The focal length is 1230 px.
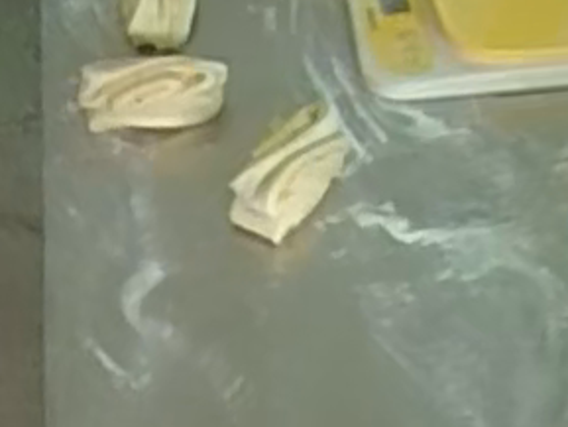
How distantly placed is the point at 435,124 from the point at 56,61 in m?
0.280

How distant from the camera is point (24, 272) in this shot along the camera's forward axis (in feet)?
5.590

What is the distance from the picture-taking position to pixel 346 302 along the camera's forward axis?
2.358 feet

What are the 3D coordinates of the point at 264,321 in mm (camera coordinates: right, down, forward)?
(-12, 63, 721)

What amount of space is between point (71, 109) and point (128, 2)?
0.088 meters

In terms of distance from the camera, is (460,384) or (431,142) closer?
(460,384)

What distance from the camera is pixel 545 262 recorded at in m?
0.739

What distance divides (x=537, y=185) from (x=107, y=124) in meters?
0.284

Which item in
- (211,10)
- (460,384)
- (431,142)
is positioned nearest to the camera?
(460,384)

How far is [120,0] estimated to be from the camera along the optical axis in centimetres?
88.1

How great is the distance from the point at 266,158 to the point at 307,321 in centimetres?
10.2

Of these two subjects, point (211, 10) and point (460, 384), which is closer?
point (460, 384)

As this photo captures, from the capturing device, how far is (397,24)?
2.870ft

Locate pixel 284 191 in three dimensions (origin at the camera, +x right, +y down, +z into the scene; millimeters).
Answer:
(0, -13, 734)

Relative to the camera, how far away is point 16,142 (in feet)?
5.945

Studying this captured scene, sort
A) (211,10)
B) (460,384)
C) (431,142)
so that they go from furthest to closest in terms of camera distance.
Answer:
(211,10), (431,142), (460,384)

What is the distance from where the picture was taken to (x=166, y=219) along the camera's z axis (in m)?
0.773

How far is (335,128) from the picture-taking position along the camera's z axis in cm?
78.0

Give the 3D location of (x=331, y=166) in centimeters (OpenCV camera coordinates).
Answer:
(2.9, -2.9, 77.3)

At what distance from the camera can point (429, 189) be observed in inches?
30.62

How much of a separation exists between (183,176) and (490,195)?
20.1 centimetres

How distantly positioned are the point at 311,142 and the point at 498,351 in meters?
0.170
